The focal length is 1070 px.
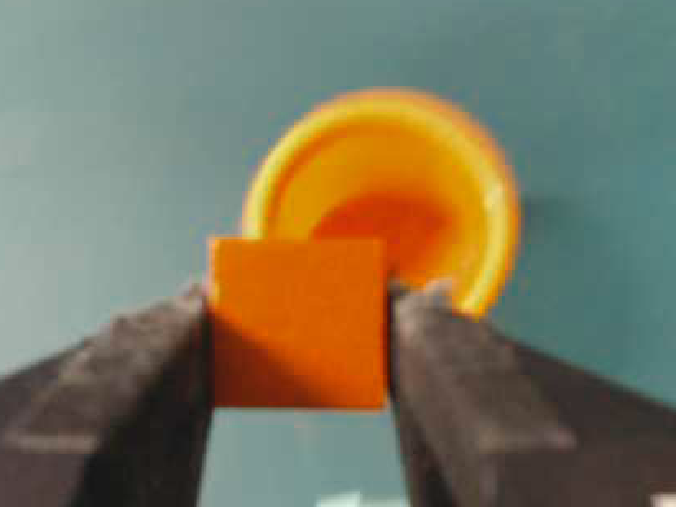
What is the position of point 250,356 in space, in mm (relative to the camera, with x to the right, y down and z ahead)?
(-12, 14, 146)

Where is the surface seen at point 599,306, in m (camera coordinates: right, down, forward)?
(0.066, 0.013, 0.271)

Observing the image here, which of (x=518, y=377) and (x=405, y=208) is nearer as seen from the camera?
(x=518, y=377)

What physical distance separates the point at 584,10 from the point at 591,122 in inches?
1.18

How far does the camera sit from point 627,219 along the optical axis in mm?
273

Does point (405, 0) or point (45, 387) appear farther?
point (405, 0)

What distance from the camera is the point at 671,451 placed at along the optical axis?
8.5 centimetres

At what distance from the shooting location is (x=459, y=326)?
0.410 ft

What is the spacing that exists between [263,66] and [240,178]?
0.03m

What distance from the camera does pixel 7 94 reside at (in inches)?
11.35

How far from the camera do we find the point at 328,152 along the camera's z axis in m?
0.24

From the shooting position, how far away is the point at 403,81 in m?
0.28

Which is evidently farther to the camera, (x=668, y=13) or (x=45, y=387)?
(x=668, y=13)

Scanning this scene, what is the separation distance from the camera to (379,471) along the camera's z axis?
0.879 ft

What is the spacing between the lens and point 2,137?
0.29 m

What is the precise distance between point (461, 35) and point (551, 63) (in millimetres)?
25

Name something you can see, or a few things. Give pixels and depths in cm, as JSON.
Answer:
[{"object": "block", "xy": [296, 321], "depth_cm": 14.5}]
